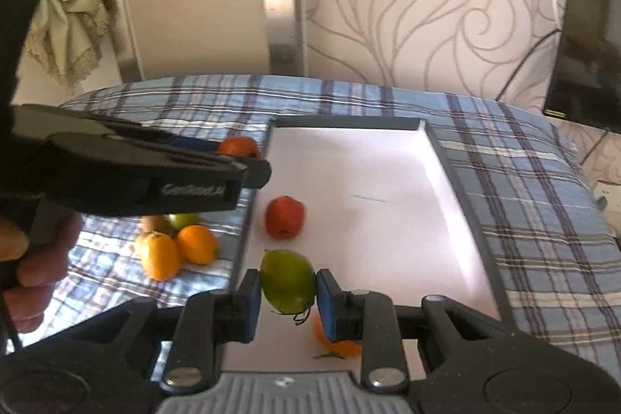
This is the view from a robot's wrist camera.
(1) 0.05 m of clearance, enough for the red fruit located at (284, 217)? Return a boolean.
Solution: true
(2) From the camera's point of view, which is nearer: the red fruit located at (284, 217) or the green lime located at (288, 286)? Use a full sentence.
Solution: Of the red fruit located at (284, 217) and the green lime located at (288, 286), the camera is closer to the green lime.
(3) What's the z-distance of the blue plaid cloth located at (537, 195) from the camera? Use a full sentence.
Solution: In this image, the depth of the blue plaid cloth located at (537, 195) is roughly 30.4 cm.
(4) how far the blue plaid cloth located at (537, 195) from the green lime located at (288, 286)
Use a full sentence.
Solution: Taking depth into account, the blue plaid cloth located at (537, 195) and the green lime located at (288, 286) are 32.2 cm apart.
